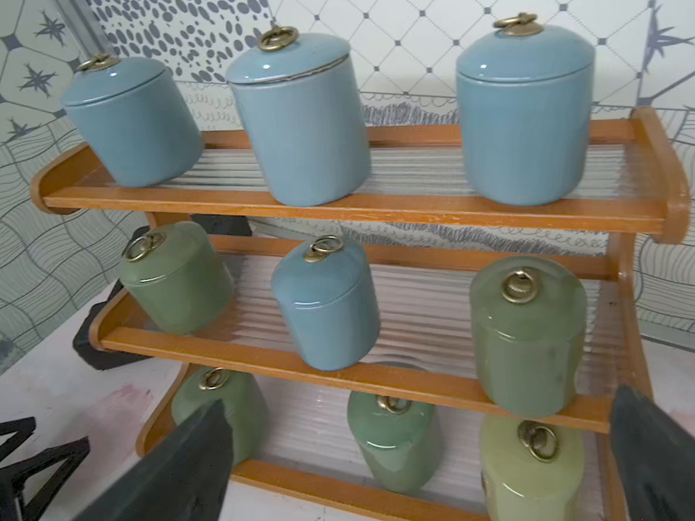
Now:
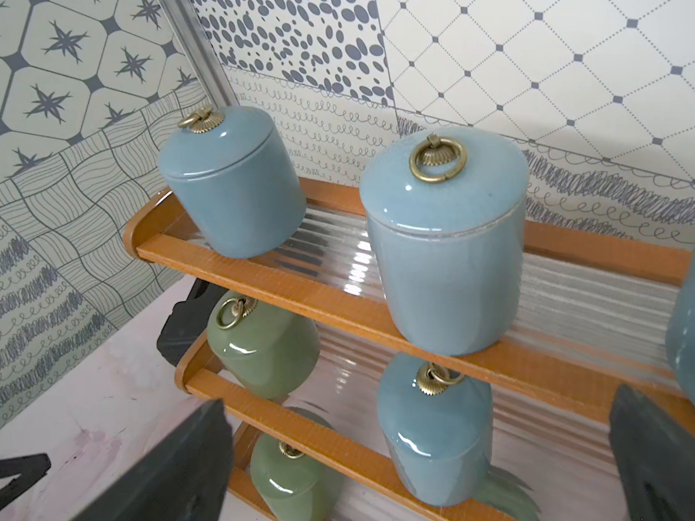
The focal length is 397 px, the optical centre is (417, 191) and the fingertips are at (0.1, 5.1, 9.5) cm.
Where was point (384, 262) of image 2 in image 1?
[252, 129]
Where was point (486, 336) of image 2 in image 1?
[343, 187]
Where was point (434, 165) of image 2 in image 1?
[276, 42]
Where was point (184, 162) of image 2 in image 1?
[82, 93]
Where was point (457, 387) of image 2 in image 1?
[337, 254]
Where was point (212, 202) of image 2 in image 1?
[111, 131]
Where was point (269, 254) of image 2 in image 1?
[171, 183]
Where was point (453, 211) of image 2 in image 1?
[290, 63]
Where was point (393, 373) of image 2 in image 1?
[288, 262]
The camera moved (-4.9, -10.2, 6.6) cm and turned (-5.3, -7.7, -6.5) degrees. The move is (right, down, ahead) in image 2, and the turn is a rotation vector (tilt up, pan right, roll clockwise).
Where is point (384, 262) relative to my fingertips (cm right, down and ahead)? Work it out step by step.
In image 1: (252, 129)
Lens distortion: small
Without the rotation = (252, 129) rotated by (5.3, 7.7, 6.5) degrees = (319, 79)
Disparity in y = 79 - 262 = -183 px
Pixels from centre = 79 - 191 = -112 px
Depth = (focal length * move down - pixels from centre * move ahead) / disparity = (397 * (-10.2) - (-112) * 6.6) / (-183) = (-4049.4 - (-739.2)) / (-183) = -3310.2 / (-183) = 18.1 cm
Right of the camera ~ -1.5 cm
Down from the camera ~ 3.0 cm
Offset = (right, down, depth) - fingertips = (-1.5, 3.0, 18.1) - (0.1, 5.1, 9.5) = (-1.6, -2.1, 8.6) cm
Between the fingers? no
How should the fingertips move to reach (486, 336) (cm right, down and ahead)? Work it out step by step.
In image 1: (343, 187)
Lens distortion: small
Without the rotation = (343, 187) rotated by (5.3, 7.7, 6.5) degrees = (400, 145)
Disparity in y = 145 - 336 = -191 px
Pixels from centre = 145 - 191 = -46 px
Depth = (focal length * move down - pixels from centre * move ahead) / disparity = (397 * (-10.2) - (-46) * 6.6) / (-191) = (-4049.4 - (-303.6)) / (-191) = -3745.8 / (-191) = 19.6 cm
Right of the camera ~ 3.4 cm
Down from the camera ~ 6.7 cm
Offset = (right, down, depth) - fingertips = (3.4, 6.7, 19.6) - (0.1, 5.1, 9.5) = (3.3, 1.6, 10.1) cm
Between the fingers? no
